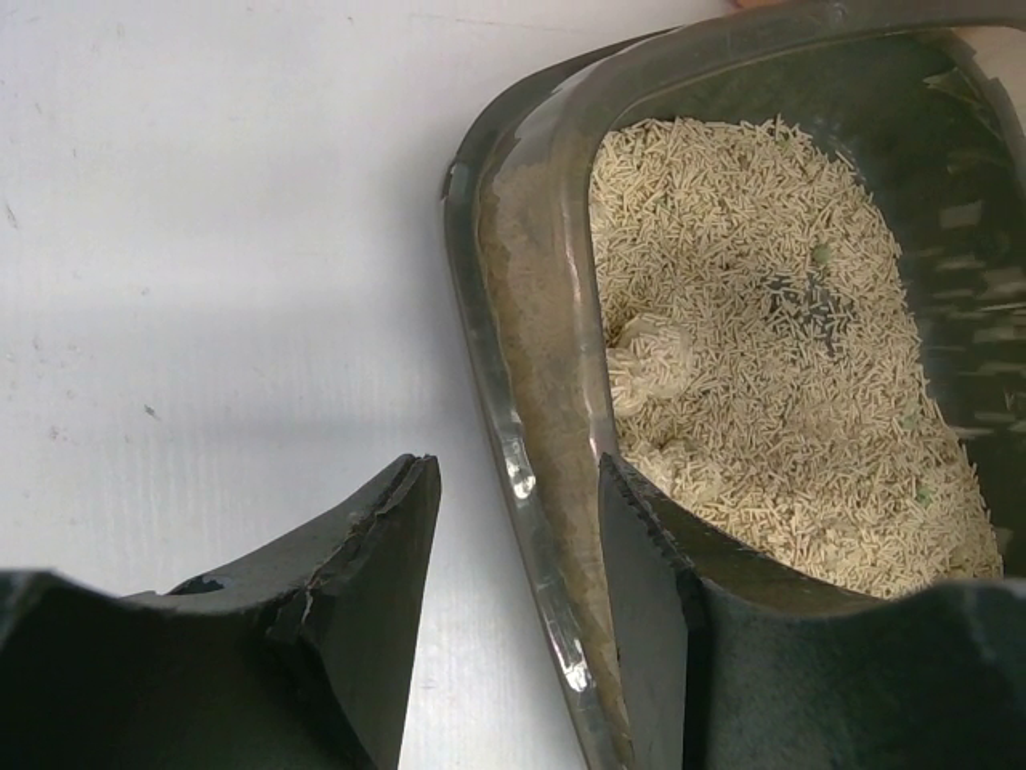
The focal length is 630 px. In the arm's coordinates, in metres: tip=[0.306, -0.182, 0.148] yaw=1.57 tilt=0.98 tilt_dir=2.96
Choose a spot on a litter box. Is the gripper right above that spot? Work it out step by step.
Litter box: pixel (917, 100)
Spot straight below the gripper: (441, 455)
Error right in the image: about 0.209 m
Error up in the image: about 0.164 m
Image right, in the arm's axes = (cos(yaw), sin(yaw)) = (cos(1.57), sin(1.57)) = (0.001, 1.000)
Image up, in the arm's axes = (-sin(yaw), cos(yaw)) = (-1.000, 0.001)
Move = error right * image right + error up * image up = 0.209 * (0.001, 1.000) + 0.164 * (-1.000, 0.001) = (-0.164, 0.209) m
Target = tip + move = (0.306, -0.182) + (-0.164, 0.209) = (0.142, 0.027) m
Distance to move = sqrt((-0.164)^2 + 0.209^2) = 0.266 m
Lined up (within 0.02 m)? 0.266 >= 0.02, so no
